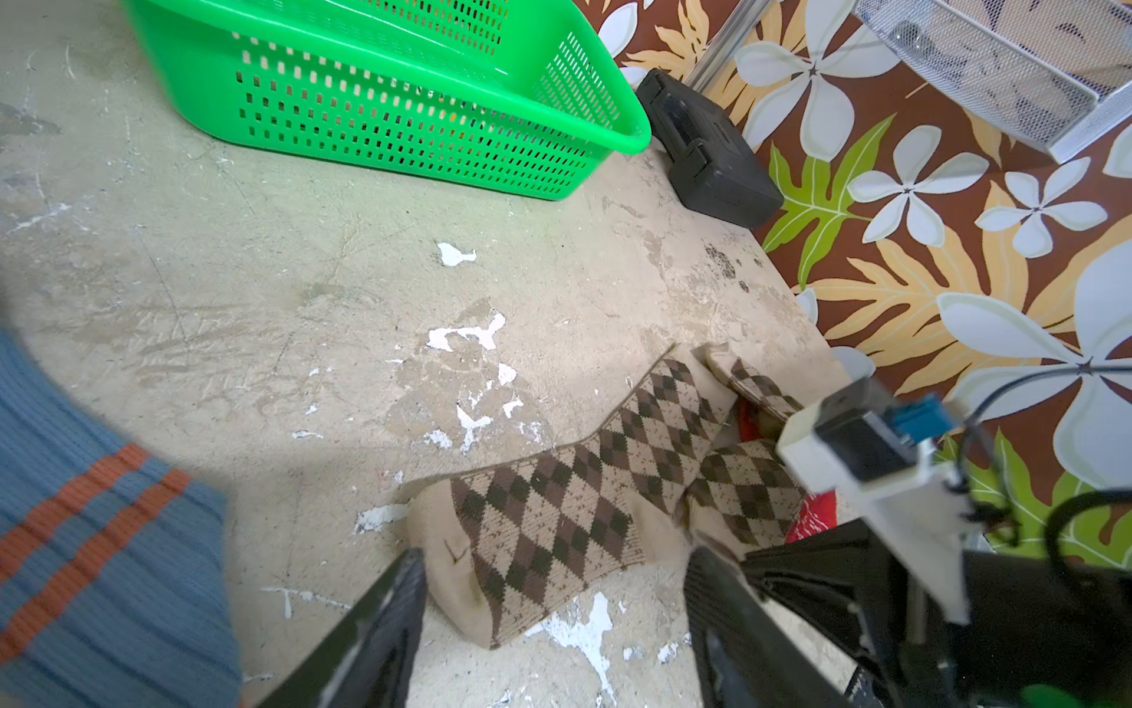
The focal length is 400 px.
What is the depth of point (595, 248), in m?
0.40
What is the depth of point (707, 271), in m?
0.50
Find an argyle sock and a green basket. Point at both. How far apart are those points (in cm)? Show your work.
Argyle sock: pixel (520, 529), depth ≈ 21.9 cm
Green basket: pixel (469, 92), depth ≈ 24.0 cm
Gap across the image ≈ 24.1 cm
Depth gap = 24.0 − 21.9 = 2.1 cm
Distance = √(gap across the image² + depth gap²) = √(24.1² + 2.1²) = 24.2 cm
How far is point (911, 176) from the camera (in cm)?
54.8
